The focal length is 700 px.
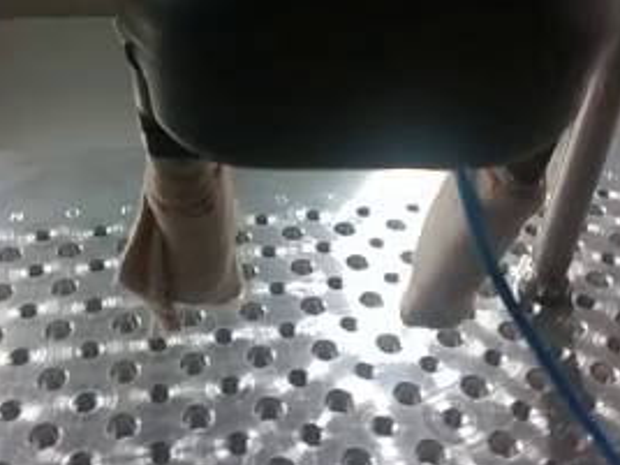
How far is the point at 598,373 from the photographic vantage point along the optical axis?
0.212 m

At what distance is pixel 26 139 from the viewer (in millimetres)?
1675

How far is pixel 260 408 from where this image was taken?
0.640ft

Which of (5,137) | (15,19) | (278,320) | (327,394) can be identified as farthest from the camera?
(15,19)

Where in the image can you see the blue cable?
[533, 331]

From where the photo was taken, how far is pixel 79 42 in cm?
214.6

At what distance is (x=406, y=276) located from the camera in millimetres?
245

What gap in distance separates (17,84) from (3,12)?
48.4cm

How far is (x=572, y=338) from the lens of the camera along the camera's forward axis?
0.733 ft

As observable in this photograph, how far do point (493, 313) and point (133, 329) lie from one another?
0.381 feet

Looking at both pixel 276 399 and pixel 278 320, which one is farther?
pixel 278 320

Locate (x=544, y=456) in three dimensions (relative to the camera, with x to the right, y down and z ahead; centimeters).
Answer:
(6.2, 5.9, 18.7)

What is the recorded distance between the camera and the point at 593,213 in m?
0.284

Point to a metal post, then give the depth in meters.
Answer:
(595,137), 0.202 meters

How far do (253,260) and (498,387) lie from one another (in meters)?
0.093

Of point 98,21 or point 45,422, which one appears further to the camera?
point 98,21

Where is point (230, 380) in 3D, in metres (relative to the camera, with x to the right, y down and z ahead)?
(-0.023, 0.043, 0.203)

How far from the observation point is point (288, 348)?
0.214 meters

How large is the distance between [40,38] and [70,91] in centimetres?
40.5
